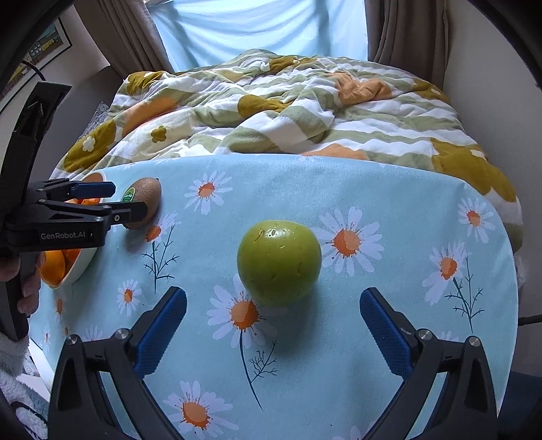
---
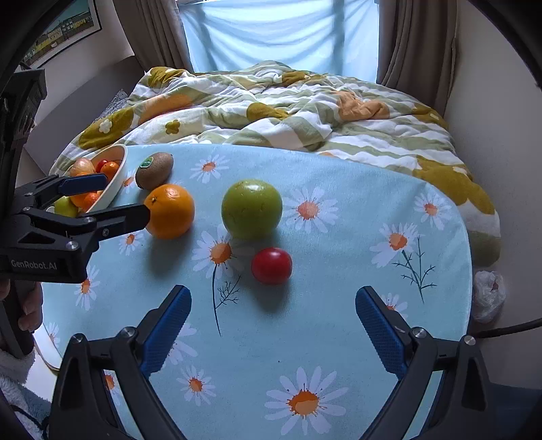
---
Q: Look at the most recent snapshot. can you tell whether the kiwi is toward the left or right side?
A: left
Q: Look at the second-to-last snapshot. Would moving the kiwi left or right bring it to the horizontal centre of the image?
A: right
